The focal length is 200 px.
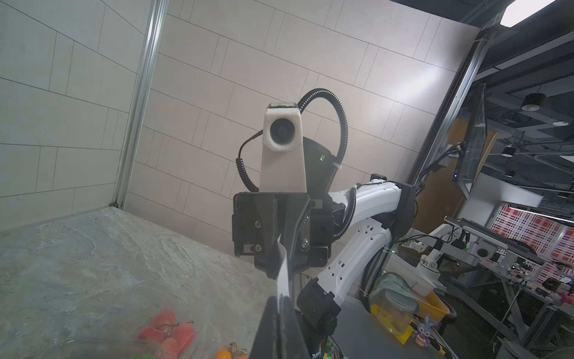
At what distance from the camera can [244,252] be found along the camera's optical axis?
18.8 centimetres

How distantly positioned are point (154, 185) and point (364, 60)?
0.84 metres

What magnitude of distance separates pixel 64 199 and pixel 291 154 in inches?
29.72

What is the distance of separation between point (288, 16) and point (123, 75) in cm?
54.1

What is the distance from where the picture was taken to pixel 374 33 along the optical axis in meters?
0.61

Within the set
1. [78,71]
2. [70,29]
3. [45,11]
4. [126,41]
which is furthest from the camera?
[126,41]

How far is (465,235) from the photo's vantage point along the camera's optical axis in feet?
1.97

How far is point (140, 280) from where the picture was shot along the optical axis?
474 mm

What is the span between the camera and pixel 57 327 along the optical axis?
32.8cm

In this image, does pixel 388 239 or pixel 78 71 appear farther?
pixel 78 71

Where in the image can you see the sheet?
(282, 271)

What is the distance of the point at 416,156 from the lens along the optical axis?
2.187ft

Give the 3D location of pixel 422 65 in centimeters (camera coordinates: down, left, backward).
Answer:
(-35.7, -44.4, -61.8)

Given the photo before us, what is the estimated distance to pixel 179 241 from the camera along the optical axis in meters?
0.67

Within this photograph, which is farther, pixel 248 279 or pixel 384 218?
pixel 248 279

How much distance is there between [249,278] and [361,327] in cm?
35.9

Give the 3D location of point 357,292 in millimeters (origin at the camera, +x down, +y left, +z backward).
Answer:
(354, -286, -726)

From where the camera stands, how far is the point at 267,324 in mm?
74
